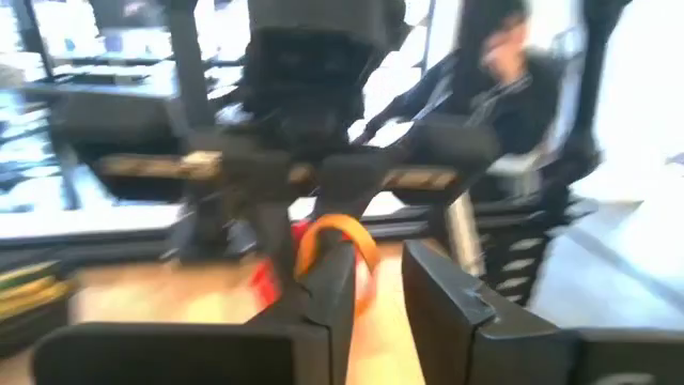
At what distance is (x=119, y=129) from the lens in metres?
0.132

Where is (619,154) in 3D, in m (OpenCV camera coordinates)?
(2.164, -0.326, 2.701)

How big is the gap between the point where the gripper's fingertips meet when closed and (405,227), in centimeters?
49.2

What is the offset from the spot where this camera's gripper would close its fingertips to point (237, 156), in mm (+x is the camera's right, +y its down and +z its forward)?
(-53, -35, 28)

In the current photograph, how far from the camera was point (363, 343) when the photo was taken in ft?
1.269

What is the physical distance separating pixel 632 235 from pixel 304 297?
116.25 inches

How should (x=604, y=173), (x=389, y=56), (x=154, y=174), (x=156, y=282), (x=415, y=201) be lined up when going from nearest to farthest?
(x=389, y=56) → (x=154, y=174) → (x=415, y=201) → (x=156, y=282) → (x=604, y=173)

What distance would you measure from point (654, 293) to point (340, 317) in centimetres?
237.0

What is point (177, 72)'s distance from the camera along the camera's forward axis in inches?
16.49

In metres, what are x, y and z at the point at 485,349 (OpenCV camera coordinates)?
(0.022, 0.024, 0.054)

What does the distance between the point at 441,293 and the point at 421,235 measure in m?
0.530

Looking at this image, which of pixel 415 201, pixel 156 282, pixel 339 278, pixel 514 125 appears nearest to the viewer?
pixel 339 278

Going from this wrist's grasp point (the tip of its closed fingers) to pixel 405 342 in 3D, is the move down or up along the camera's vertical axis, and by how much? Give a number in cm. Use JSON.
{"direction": "down", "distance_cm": 14.7}

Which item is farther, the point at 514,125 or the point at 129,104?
the point at 514,125

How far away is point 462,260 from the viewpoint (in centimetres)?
51.5

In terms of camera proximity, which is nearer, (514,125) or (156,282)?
(156,282)

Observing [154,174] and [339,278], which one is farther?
[154,174]

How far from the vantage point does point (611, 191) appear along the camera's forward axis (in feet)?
9.174

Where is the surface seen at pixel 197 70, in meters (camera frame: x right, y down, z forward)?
(-0.182, -0.155, 0.424)

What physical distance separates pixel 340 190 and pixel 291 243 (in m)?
0.032

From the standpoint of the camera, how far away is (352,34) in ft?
0.404

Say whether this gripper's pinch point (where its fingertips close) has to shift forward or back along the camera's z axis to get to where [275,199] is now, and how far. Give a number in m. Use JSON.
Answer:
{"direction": "forward", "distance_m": 0.038}

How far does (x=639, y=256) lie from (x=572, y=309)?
84.6 cm

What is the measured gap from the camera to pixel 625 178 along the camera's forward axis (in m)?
2.757

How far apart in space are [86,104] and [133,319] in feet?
1.170

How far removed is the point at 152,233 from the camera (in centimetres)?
53.5

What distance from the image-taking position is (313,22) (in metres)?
0.122
